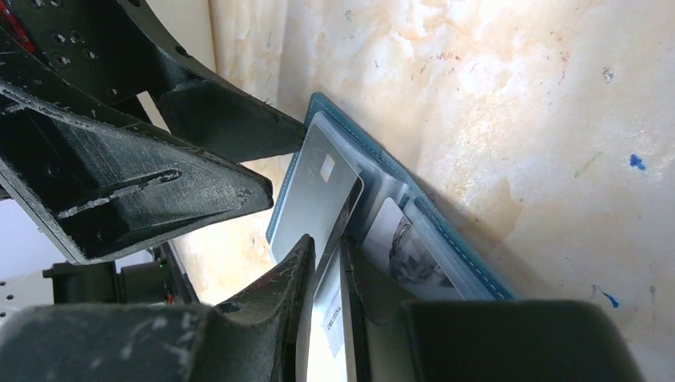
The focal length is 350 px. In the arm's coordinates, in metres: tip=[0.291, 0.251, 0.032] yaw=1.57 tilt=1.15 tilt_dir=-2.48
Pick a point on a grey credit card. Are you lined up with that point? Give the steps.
Grey credit card: pixel (324, 185)
Spot straight below the gripper: (333, 239)
Error right in the image ≈ -0.008 m
Error up in the image ≈ 0.024 m
Image right, in the arm's axes = (cos(yaw), sin(yaw)) = (cos(1.57), sin(1.57)) = (0.001, 1.000)
Image up, in the arm's axes = (-sin(yaw), cos(yaw)) = (-1.000, 0.001)
Move = error right × image right + error up × image up = -0.008 × (0.001, 1.000) + 0.024 × (-1.000, 0.001) = (-0.024, -0.008) m
New position = tip + move = (0.291, 0.251) + (-0.024, -0.008) = (0.267, 0.243) m
Length of the move = √((-0.024)² + (-0.008)²) = 0.025 m
Lined up (within 0.02 m)? 0.025 ≥ 0.02, so no
